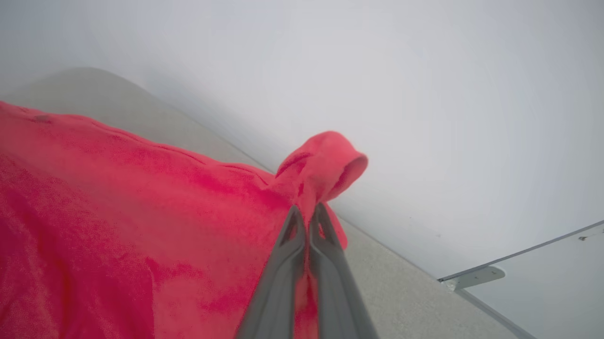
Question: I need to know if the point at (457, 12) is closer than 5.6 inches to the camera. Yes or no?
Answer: no

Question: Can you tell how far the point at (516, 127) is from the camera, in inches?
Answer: 11.7 inches

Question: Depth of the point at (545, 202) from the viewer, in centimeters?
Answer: 34.4 centimeters

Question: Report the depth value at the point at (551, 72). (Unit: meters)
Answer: 0.239 meters

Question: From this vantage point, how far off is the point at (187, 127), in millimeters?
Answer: 423 millimeters

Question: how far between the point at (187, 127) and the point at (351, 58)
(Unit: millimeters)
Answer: 306 millimeters

